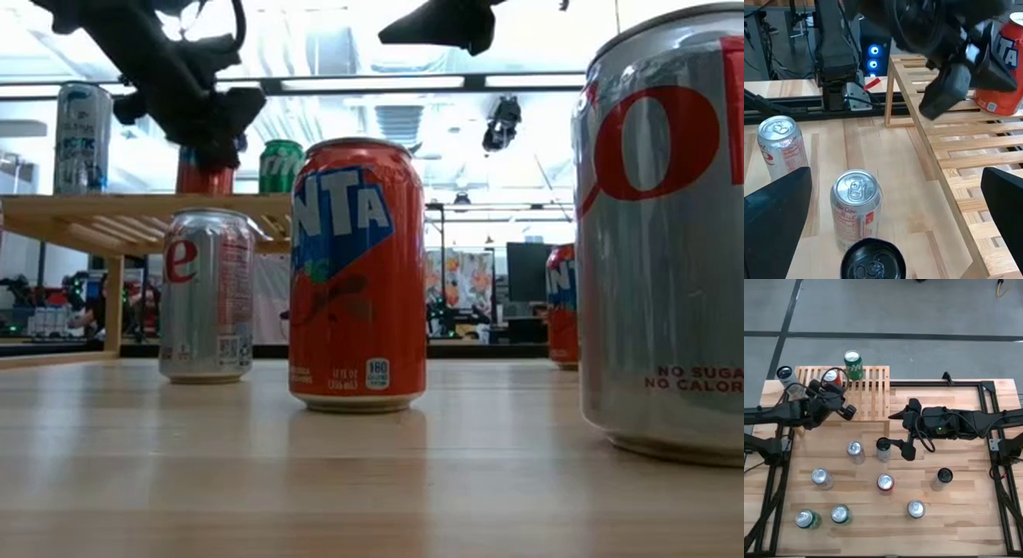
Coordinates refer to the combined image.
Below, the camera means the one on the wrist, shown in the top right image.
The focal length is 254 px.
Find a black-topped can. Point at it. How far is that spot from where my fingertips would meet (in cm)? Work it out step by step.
Where the fingertips would meet: pixel (905, 180), depth ≈ 10.9 cm
Black-topped can: pixel (874, 263), depth ≈ 21.0 cm
Forward = object depth - fingertip depth = 21.0 - 10.9 = 10.1 cm
Right of the fingertips ≈ -1.5 cm
Down from the fingertips ≈ 8.6 cm
Straight-line distance = √(forward² + right² + down²) = √(10.1² + (-1.5)² + 8.6²) = 13.3 cm
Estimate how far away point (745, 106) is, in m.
0.583
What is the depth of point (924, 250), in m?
0.376
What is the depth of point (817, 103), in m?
0.611
